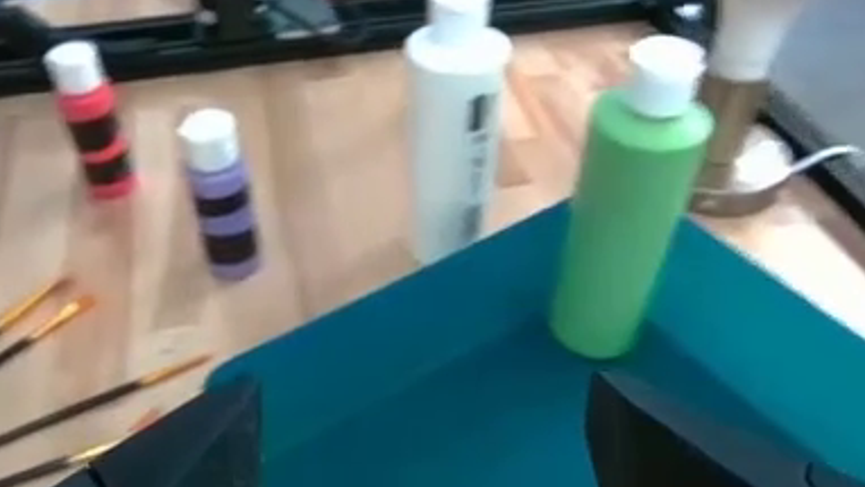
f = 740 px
If someone meant to list the white bottle near x=458, y=50 and the green bottle near x=651, y=123 from right to left but mistakenly went left to right, which would they name first, the white bottle near x=458, y=50 or the green bottle near x=651, y=123?
A) the green bottle
B) the white bottle

B

Is the list [the green bottle near x=651, y=123, the white bottle near x=458, y=50] already sorted by image x from smallest to largest, with x growing rightward?
A) no
B) yes

A

